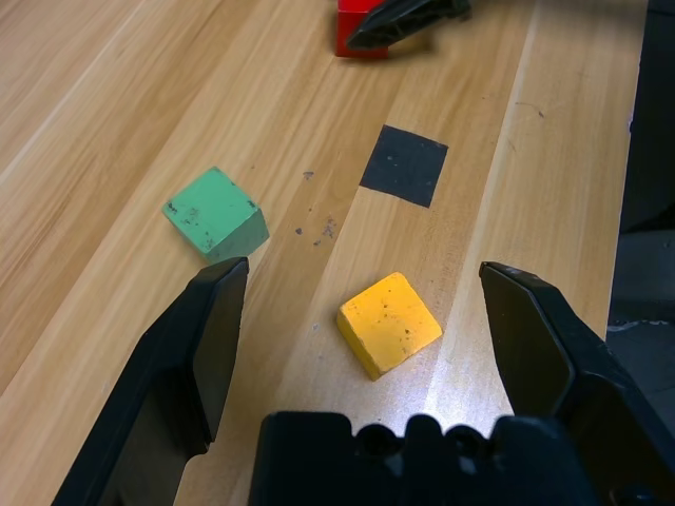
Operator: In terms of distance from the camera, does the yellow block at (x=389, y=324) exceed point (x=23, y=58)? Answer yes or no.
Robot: no
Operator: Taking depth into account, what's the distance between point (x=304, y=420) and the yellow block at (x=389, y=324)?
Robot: roughly 14.9 centimetres
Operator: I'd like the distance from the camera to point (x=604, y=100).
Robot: roughly 31.4 centimetres
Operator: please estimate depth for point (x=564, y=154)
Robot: roughly 29.6 centimetres
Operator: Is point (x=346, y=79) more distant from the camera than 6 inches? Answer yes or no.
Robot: yes
